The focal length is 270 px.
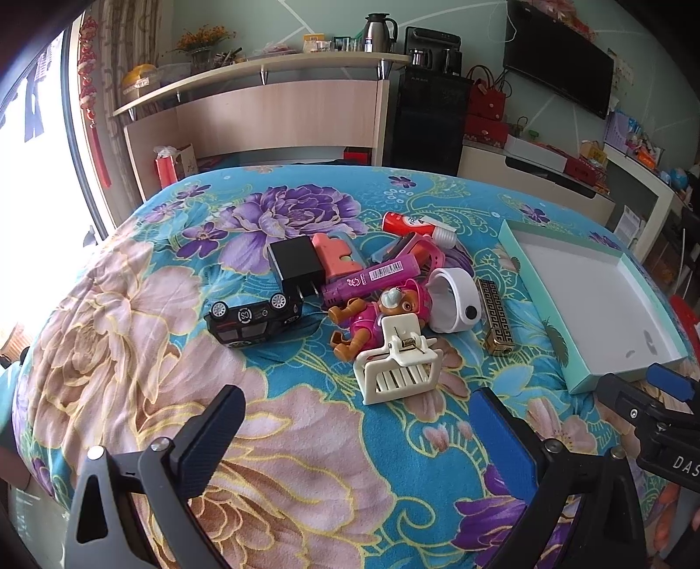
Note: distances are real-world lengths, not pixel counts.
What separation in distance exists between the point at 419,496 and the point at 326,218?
0.302 m

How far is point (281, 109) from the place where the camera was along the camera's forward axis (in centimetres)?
110.5

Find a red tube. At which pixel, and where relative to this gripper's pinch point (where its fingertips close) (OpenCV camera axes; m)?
(414, 226), offset (0.058, -0.116, 0.119)

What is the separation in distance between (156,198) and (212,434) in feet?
1.687

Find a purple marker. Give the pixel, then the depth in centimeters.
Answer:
[372,280], 20.6 centimeters

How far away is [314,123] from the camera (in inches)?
46.43

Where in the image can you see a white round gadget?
(453, 300)

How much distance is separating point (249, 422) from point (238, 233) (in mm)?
223

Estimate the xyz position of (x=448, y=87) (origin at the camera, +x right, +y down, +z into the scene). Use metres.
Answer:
(0.421, -0.998, 0.849)

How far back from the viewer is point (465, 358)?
19.0cm

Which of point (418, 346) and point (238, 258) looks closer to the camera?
point (418, 346)

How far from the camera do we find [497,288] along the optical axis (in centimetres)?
24.9

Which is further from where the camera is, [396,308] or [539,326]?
[539,326]

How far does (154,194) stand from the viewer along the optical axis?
41.02 inches

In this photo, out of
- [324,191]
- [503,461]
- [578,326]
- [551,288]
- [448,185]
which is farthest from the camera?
[448,185]

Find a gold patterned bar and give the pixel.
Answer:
(495, 317)

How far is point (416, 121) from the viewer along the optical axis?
1015 millimetres

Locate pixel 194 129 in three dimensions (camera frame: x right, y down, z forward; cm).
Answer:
(-96.3, -107.2, 112.1)

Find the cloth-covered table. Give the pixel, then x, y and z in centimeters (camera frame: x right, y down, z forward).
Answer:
(131,307), at (-22.5, -0.2, 20.1)

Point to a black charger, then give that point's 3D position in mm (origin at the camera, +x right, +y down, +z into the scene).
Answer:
[295, 265], at (-49, -35, 215)

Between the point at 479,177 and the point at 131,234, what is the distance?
1.483 m

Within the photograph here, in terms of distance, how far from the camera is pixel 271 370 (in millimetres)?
176

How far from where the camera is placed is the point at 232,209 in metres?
0.330
